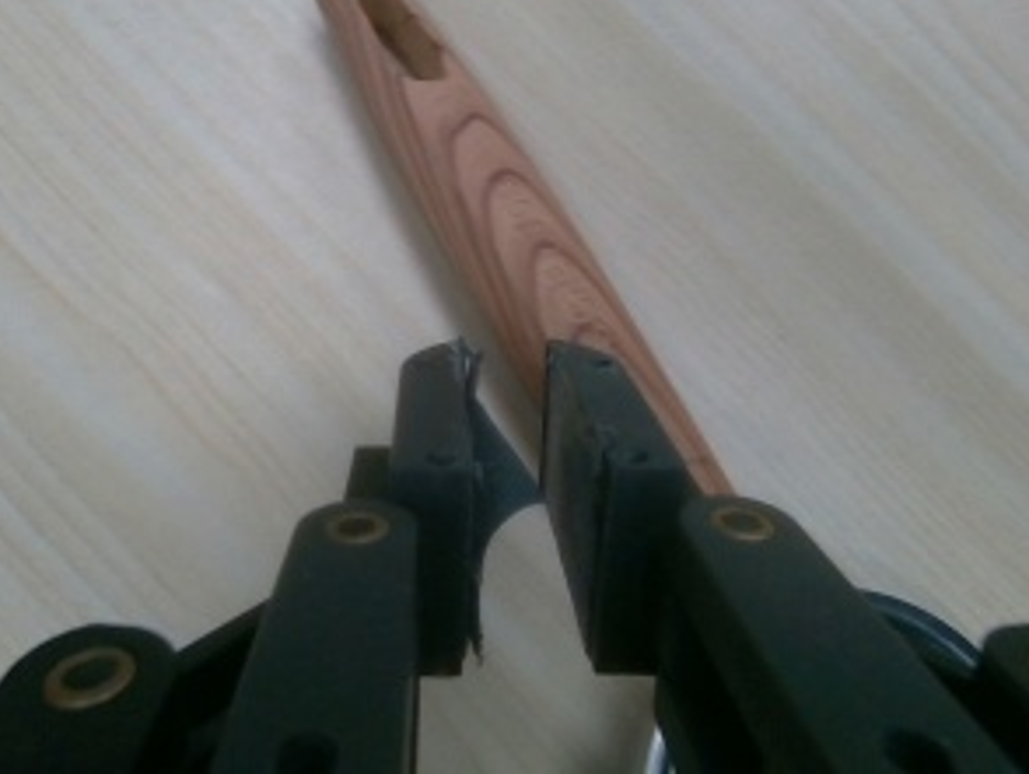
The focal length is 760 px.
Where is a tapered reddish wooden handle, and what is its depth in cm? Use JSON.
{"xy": [509, 225], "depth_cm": 12.4}
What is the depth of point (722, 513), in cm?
7.3
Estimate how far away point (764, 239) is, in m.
0.149
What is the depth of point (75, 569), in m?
0.130
